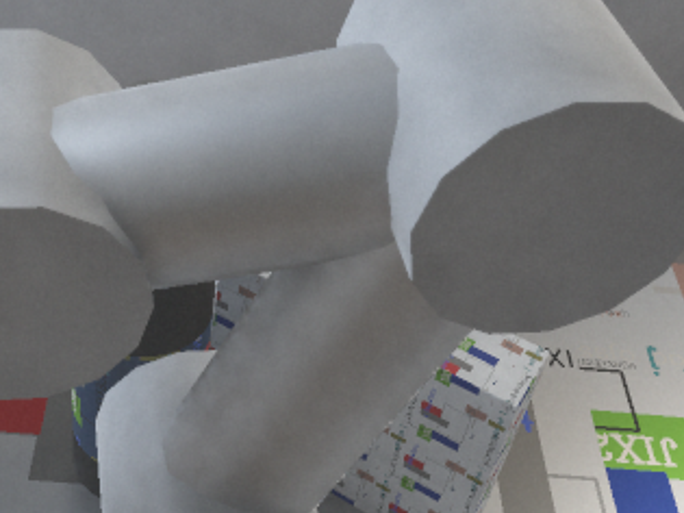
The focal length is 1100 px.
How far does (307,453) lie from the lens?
0.460 meters

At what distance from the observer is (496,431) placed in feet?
2.180

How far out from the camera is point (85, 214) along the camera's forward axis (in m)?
0.381

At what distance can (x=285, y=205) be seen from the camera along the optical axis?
387 millimetres

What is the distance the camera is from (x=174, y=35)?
1206 mm

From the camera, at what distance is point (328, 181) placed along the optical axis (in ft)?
1.251

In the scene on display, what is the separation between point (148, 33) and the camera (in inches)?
47.32

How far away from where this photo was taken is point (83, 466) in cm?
73.8

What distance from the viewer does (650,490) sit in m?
0.832
